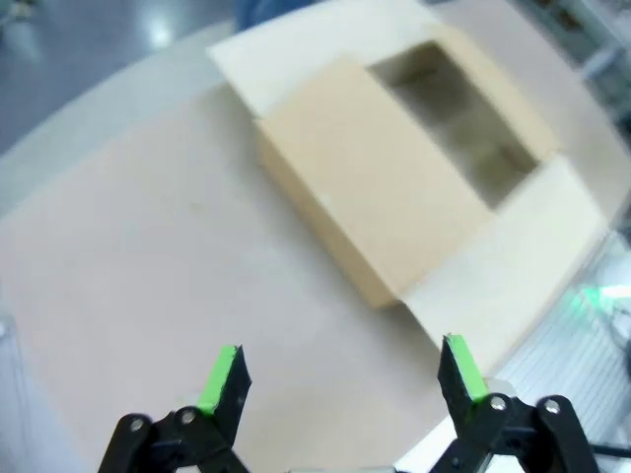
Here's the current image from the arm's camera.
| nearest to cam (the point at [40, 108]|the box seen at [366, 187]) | the box seen at [366, 187] |
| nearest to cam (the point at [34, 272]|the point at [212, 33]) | the point at [34, 272] |
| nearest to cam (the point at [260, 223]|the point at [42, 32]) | the point at [260, 223] |
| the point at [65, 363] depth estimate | 373 mm |
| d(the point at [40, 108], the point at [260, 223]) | 1768 mm |
